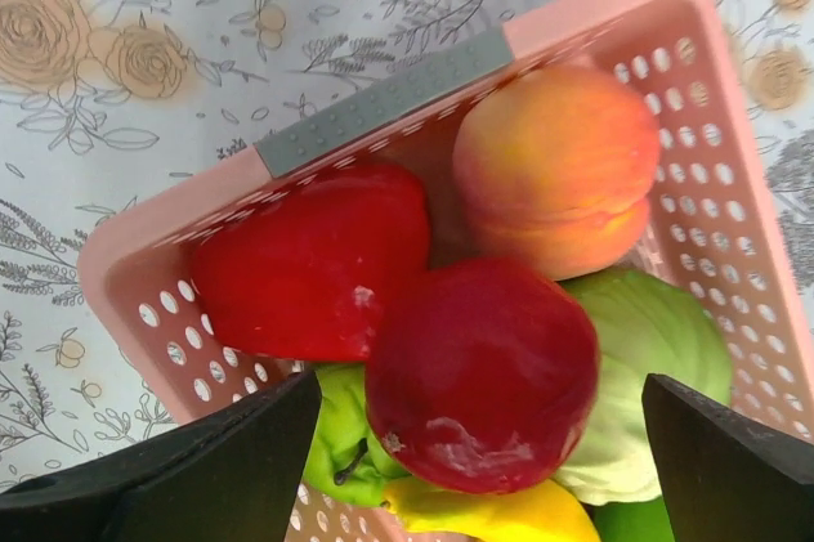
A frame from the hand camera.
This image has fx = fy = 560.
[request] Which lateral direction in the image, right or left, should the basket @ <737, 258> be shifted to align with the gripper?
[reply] Left.
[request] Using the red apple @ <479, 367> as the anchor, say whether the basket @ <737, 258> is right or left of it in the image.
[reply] Right.
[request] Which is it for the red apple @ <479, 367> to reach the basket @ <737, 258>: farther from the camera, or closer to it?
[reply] Farther.
